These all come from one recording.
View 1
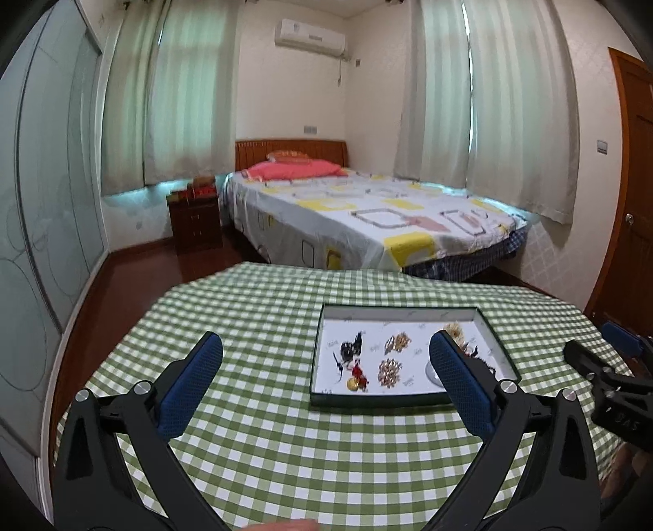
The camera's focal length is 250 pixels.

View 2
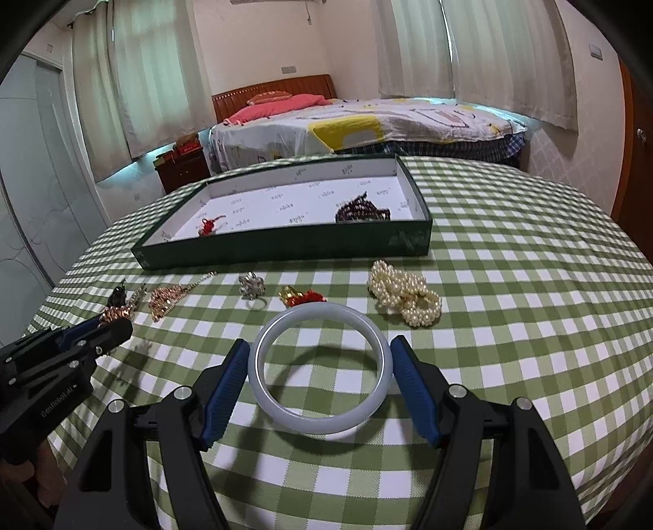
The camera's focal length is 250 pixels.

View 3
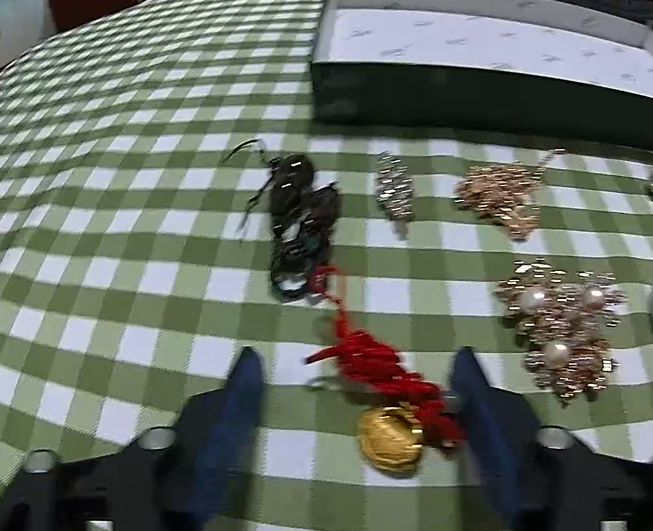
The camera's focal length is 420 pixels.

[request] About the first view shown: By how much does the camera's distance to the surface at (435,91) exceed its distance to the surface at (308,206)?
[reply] 57 centimeters
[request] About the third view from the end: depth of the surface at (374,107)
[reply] 234 centimeters
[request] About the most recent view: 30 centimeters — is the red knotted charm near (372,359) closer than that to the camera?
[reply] Yes
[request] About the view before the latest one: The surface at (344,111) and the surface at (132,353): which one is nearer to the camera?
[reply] The surface at (132,353)
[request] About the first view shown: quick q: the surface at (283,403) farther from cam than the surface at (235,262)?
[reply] No
